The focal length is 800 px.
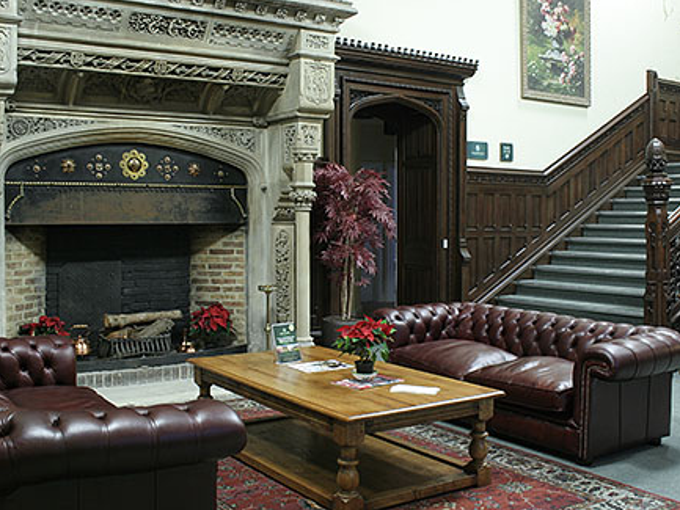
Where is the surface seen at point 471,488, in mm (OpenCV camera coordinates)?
(662, 1176, 4055)

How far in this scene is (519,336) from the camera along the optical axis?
19.0 ft

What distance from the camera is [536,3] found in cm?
905

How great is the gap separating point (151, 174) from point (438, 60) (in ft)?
10.5

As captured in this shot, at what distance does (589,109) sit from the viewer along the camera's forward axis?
971 centimetres

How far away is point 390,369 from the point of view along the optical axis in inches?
185

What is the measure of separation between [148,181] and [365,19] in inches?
112

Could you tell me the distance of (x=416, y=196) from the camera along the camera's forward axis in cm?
844

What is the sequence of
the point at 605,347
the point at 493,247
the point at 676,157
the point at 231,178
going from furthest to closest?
the point at 676,157, the point at 493,247, the point at 231,178, the point at 605,347

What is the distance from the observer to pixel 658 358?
4.60 metres

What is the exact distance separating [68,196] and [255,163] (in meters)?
1.60

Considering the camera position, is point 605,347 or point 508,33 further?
point 508,33

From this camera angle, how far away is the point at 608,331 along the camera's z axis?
204 inches

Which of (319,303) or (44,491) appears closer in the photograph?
(44,491)

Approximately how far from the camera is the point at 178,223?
6.64 m

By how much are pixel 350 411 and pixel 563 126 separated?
664 cm

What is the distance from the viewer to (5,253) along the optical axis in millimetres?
6016

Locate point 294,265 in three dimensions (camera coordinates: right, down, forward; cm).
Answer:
(-39, 9, 675)

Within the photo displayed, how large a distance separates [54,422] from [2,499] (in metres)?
0.31

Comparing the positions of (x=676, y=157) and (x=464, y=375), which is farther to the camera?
(x=676, y=157)

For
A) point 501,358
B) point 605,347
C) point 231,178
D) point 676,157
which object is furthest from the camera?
point 676,157

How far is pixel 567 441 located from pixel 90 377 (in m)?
3.51

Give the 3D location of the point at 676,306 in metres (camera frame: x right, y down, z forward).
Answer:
(3.05, 0.47, 7.33)
